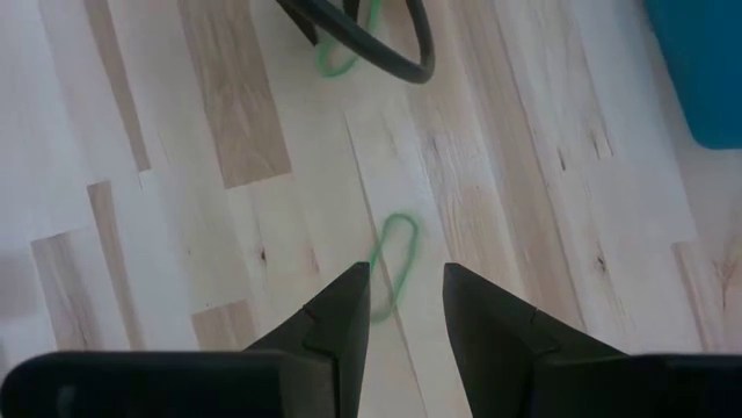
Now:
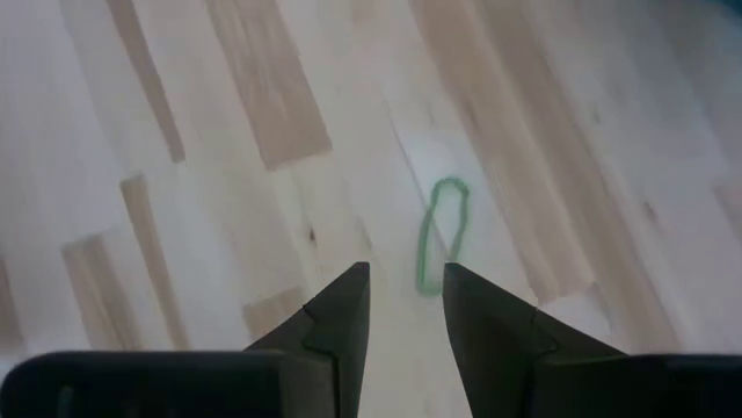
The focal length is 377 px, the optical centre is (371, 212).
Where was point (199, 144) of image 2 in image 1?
[164, 157]
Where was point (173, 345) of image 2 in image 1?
[130, 344]
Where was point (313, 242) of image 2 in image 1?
[263, 261]
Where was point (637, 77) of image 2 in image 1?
[612, 125]
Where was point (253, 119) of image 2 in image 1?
[217, 136]
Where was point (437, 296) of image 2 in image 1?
[380, 324]
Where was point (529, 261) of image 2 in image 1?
hidden
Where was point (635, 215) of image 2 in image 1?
[585, 266]
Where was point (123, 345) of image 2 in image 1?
[85, 341]
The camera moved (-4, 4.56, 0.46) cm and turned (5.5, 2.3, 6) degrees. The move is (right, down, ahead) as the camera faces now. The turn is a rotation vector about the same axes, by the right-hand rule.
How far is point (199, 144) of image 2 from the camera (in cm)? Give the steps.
In image 1: (164, 157)
Lens distortion: small
Corrected for the turn = (164, 157) rotated by (-5.5, -2.3, -6) degrees = (143, 216)
Parallax in y = 216 − 144 = 72 px
Pixels from centre = 216 − 212 = 4 px
Depth = (focal length × move down − pixels from centre × move ahead) / parallax = (377 × 4.56 − 4 × 0.46) / 72 = (1719.12 − 1.84) / 72 = 1717.28 / 72 = 23.9 cm
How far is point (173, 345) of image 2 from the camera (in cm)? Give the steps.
In image 1: (130, 344)
Lens distortion: small
Corrected for the turn = (130, 344) rotated by (-5.5, -2.3, -6) degrees = (115, 418)
Parallax in y = 418 − 345 = 73 px
Pixels from centre = 418 − 212 = 206 px
Depth = (focal length × move down − pixels from centre × move ahead) / parallax = (377 × 4.56 − 206 × 0.46) / 73 = (1719.12 − 94.76) / 73 = 1624.36 / 73 = 22.3 cm
